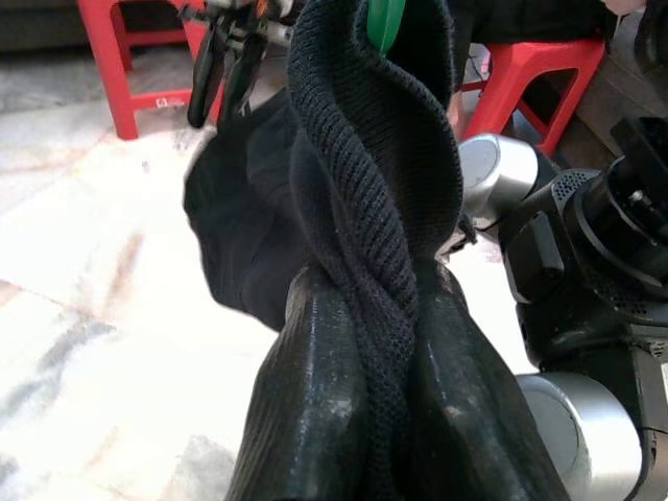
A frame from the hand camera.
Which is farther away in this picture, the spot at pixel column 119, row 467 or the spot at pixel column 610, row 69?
The farther one is the spot at pixel column 610, row 69.
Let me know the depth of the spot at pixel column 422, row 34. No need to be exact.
Around 8 cm.
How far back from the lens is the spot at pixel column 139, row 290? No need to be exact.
That's 98 cm.
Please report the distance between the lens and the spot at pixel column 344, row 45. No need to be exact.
7 cm from the camera.
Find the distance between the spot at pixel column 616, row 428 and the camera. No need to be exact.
23 cm or so.
